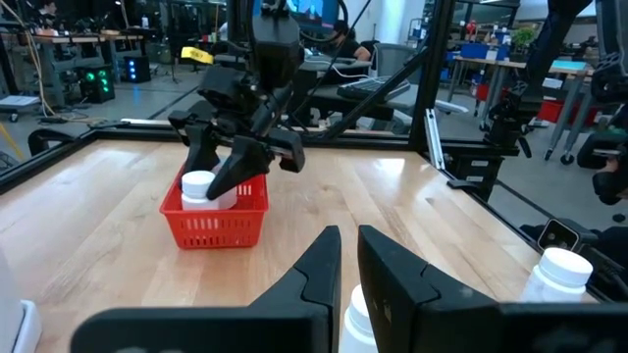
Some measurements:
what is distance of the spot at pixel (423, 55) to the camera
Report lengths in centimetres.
68.9 cm
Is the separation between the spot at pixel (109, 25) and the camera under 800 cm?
yes
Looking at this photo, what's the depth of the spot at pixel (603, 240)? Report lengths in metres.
0.370 m
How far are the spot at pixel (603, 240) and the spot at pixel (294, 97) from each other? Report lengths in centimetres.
86.7 cm
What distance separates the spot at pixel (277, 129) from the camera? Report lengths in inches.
14.1 in
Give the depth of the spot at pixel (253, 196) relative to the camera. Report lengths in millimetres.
455 mm
